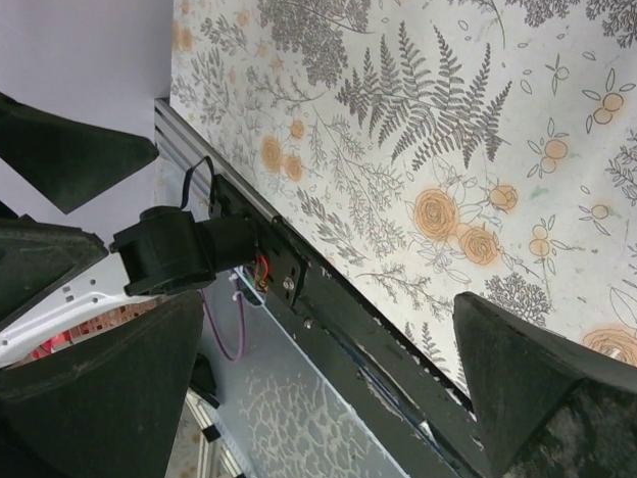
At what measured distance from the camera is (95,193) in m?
0.261

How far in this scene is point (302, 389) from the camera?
535 millimetres

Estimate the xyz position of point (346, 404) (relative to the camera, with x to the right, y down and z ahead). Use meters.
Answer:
(0.030, 0.178, 0.470)

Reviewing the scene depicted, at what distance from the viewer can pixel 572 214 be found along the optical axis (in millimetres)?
254

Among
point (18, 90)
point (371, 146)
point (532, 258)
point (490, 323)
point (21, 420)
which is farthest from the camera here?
point (18, 90)

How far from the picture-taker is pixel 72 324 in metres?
0.460

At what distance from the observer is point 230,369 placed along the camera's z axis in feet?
2.277

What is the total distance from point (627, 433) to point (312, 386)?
0.479 meters

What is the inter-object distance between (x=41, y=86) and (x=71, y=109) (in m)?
0.048

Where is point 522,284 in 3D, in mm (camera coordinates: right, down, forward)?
(135, 30, 287)

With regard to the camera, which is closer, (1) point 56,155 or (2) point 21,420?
(2) point 21,420

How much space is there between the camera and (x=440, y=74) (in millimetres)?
300

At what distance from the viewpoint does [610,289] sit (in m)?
0.246

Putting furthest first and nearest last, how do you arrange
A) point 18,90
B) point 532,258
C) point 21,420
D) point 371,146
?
point 18,90 > point 371,146 > point 532,258 > point 21,420

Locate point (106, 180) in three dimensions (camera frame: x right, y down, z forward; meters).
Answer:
(-0.122, -0.034, 0.257)

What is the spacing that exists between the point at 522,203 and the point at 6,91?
622mm

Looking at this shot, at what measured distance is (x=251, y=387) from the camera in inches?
25.49

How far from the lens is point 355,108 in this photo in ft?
1.206

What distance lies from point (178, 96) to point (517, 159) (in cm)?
49.7

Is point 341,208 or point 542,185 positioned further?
point 341,208

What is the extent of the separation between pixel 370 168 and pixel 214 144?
0.275 metres

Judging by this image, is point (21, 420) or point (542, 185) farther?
point (542, 185)

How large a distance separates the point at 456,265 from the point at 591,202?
104 millimetres
